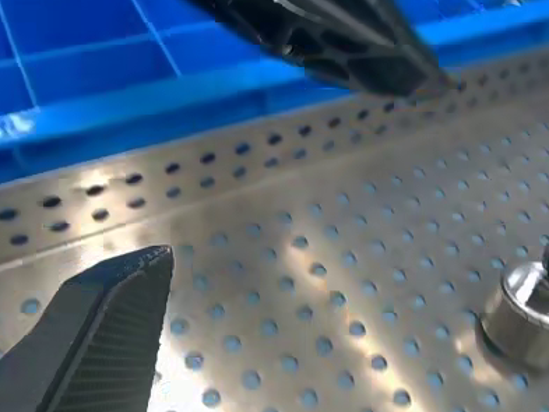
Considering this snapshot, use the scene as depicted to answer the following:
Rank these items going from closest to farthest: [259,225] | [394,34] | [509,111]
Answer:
[394,34] < [259,225] < [509,111]

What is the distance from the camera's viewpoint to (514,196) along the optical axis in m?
0.282

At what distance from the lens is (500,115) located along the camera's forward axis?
0.320m

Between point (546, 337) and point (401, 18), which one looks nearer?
point (401, 18)

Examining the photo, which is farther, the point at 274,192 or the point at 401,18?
the point at 274,192

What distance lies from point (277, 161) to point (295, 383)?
105mm

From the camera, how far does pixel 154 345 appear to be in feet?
0.308

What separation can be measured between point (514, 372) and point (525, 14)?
19.1 cm

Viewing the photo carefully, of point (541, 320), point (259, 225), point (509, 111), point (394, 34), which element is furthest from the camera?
point (509, 111)

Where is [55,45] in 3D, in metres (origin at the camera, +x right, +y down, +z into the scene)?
(-0.117, -0.086, 0.296)

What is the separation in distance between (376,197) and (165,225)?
0.102 m

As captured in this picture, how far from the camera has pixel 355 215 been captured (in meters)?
0.263

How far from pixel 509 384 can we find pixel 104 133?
18.8 cm

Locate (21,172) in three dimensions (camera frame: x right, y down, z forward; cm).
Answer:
(-9.5, -1.3, 21.0)

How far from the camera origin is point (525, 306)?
20.8cm

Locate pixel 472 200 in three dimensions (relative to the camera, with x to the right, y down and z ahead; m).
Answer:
(0.100, -0.003, 0.277)

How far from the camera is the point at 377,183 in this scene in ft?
0.911

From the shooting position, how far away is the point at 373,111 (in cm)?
27.1

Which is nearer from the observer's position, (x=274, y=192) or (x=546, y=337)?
(x=546, y=337)

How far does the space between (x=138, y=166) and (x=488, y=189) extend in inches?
6.90

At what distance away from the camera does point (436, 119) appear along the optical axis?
0.303 metres

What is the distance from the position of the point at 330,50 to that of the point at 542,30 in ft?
0.741

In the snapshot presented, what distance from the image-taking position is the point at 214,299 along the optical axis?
0.228 m
